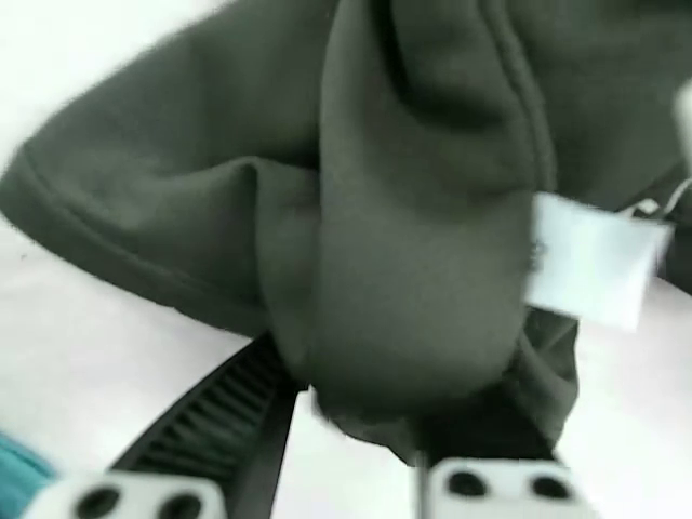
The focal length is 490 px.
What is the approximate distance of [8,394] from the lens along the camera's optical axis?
0.15m

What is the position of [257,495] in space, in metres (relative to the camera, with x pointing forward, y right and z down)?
(0.087, -0.016, 0.042)

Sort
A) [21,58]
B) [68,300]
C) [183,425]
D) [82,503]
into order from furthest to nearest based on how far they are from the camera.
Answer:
[68,300]
[21,58]
[183,425]
[82,503]

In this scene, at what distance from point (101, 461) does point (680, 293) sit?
0.609 ft

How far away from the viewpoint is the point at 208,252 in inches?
4.76

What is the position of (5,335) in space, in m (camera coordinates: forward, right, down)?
(0.142, -0.098, 0.022)

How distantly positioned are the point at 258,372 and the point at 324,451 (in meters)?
0.07

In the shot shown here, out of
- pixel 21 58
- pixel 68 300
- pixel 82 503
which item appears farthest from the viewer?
pixel 68 300

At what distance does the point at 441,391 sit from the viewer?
0.10 metres

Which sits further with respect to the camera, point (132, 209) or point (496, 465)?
point (132, 209)

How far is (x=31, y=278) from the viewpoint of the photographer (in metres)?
0.13

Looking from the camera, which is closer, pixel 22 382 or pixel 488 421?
pixel 488 421

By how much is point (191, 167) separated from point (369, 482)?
11.9cm

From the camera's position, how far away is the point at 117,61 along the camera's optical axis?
0.11 m

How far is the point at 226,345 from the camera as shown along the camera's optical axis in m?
0.14

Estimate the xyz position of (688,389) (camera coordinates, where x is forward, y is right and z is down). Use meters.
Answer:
(0.152, 0.106, 0.041)

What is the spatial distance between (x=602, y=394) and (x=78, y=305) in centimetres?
15.8

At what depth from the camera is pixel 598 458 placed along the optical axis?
163mm

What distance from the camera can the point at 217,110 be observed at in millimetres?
111

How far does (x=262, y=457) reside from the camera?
91mm

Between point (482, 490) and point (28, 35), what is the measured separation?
12.9 cm

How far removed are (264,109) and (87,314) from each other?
7.9 centimetres

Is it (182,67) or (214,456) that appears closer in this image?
(214,456)
